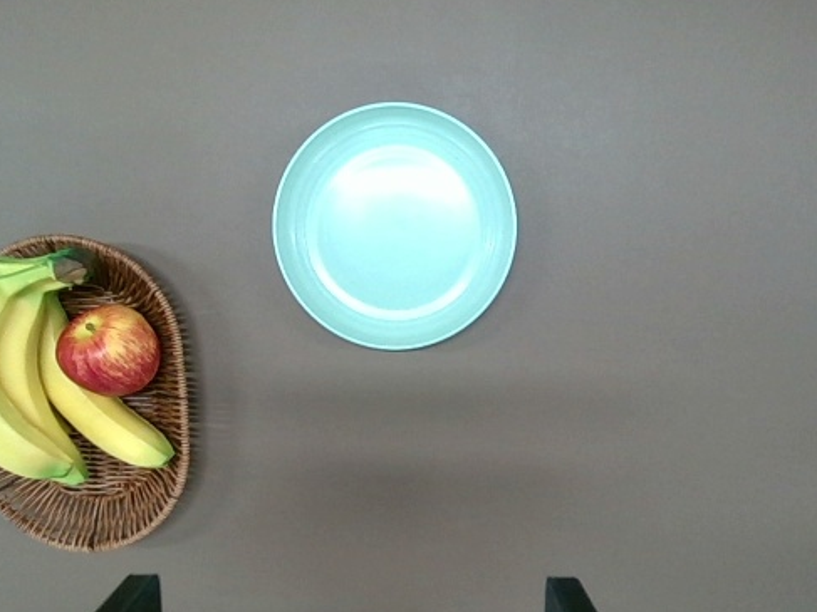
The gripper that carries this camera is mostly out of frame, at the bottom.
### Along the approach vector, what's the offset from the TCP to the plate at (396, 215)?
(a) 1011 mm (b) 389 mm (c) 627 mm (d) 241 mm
b

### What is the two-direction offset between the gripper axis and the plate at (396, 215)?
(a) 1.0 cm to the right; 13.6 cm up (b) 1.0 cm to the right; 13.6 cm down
a

